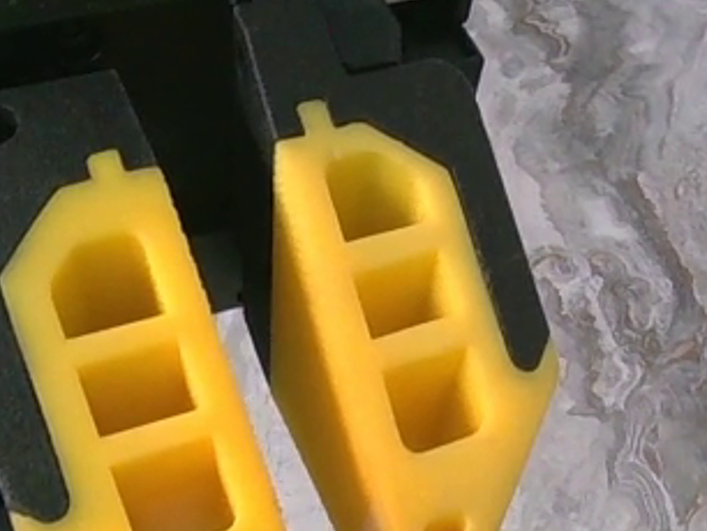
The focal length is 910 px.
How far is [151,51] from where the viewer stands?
11.7 centimetres

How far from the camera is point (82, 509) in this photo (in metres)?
0.089

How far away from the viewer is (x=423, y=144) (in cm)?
11.1

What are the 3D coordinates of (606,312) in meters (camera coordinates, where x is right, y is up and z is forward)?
(0.116, -0.022, 0.412)

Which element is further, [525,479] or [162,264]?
[525,479]

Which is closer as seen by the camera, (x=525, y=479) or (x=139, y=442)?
(x=139, y=442)

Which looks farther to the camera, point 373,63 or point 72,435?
point 373,63

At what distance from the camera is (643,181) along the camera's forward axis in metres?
0.459

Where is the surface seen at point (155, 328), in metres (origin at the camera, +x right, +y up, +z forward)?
(-0.021, -0.007, 0.096)

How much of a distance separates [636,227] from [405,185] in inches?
13.99

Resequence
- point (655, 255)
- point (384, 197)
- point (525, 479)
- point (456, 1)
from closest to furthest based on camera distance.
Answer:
point (384, 197) → point (456, 1) → point (525, 479) → point (655, 255)

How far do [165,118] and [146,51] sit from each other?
0.011 meters

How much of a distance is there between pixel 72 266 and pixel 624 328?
1.121ft

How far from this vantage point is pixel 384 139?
110 millimetres

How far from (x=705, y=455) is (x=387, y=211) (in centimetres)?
28.2

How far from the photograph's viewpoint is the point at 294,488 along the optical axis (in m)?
0.404

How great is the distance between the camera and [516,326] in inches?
4.18

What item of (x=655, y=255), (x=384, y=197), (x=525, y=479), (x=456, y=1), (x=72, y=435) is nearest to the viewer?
(x=72, y=435)

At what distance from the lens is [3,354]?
9.2 centimetres

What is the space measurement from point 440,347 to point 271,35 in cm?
4.3

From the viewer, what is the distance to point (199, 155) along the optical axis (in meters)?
0.133

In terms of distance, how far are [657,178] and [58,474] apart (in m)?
0.415

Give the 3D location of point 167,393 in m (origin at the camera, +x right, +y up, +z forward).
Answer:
(-0.021, -0.014, 0.100)
